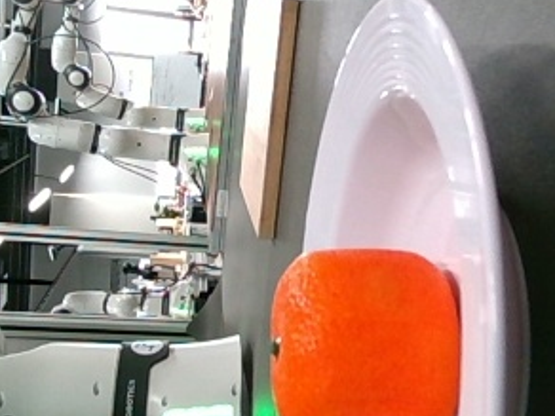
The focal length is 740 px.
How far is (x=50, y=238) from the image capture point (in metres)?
2.150

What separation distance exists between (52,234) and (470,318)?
2112 millimetres

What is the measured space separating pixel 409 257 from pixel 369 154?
0.064m

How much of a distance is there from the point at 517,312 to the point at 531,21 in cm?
8.5

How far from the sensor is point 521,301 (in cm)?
19.0

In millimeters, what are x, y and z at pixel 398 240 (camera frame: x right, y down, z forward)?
(47, 12, 282)

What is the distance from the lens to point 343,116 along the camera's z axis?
0.970 feet

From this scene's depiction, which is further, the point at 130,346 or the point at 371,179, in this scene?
the point at 130,346

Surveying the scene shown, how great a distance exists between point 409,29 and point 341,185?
0.105 meters

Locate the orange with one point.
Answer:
(367,344)

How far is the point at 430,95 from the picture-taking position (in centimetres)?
19.6

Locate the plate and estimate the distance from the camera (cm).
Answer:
[474, 152], 14.0 cm

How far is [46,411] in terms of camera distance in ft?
2.670

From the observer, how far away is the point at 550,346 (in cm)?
18.4

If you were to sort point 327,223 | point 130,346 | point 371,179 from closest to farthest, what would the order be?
point 371,179 → point 327,223 → point 130,346

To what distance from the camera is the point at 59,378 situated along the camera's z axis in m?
0.827

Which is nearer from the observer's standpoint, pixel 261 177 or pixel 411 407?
pixel 411 407

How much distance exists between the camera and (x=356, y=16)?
0.442 metres

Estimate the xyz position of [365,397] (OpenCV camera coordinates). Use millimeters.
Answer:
(26, 56, 216)
